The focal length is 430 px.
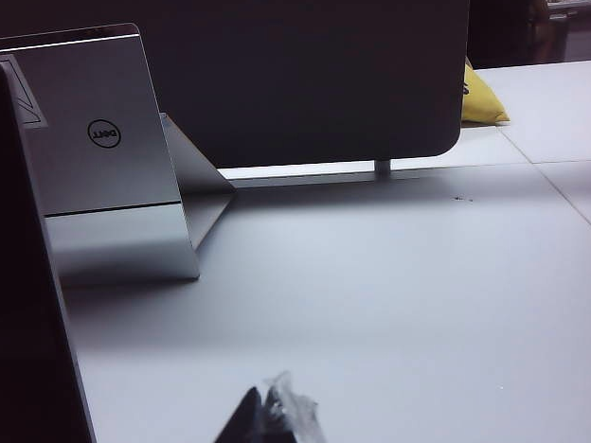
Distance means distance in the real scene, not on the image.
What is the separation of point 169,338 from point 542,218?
405mm

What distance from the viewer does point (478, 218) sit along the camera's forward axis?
48.6 centimetres

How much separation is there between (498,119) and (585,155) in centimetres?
20.1

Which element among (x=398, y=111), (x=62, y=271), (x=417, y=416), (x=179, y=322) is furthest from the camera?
(x=398, y=111)

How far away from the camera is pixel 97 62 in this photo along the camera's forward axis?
336mm

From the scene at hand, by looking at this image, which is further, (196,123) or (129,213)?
(196,123)

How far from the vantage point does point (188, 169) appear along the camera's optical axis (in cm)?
54.0

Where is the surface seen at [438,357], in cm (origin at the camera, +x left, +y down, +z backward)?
(-10.3, 9.8, -30.9)

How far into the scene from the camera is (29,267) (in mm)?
199

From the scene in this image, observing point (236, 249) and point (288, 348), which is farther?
point (236, 249)

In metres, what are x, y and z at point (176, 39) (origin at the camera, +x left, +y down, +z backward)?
(0.159, -0.243, -0.581)

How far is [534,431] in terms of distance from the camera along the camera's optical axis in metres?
0.250

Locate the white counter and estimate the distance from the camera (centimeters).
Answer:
(374, 299), 37.5 centimeters

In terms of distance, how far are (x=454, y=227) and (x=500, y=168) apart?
20.0 cm

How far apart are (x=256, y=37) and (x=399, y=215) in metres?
0.298

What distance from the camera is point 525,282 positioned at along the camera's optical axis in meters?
0.375

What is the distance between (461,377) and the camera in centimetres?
29.1

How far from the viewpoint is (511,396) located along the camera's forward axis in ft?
0.898
